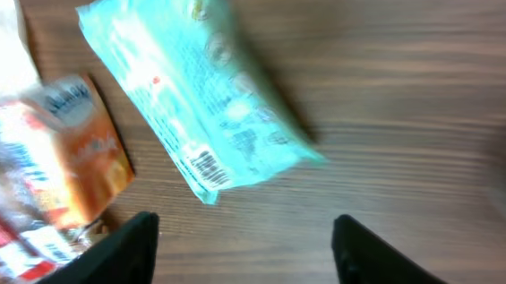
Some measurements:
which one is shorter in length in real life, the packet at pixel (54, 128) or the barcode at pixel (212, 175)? The barcode
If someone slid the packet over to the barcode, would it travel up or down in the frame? Down
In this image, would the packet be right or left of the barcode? Left
